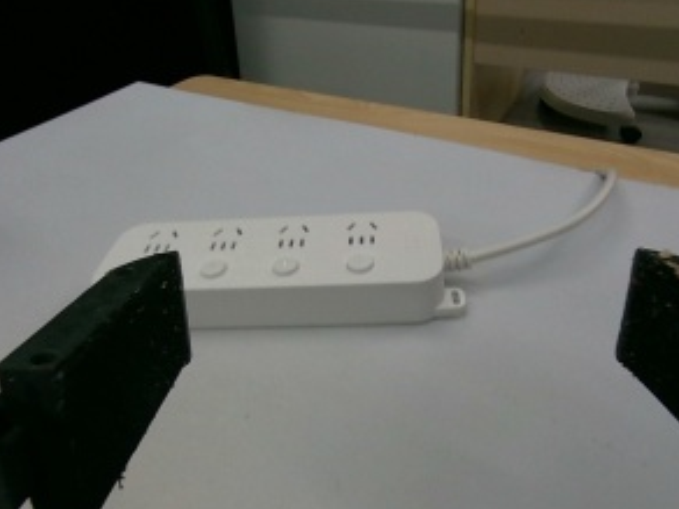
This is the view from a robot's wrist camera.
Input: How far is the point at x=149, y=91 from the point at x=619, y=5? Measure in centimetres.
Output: Straight line: 114.6 centimeters.
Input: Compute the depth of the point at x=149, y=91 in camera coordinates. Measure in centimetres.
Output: 66.1 centimeters from the camera.
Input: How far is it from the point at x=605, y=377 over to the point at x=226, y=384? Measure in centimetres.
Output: Approximately 18.8 centimeters.
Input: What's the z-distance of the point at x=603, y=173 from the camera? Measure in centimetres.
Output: The point at x=603, y=173 sits about 38.8 centimeters away.
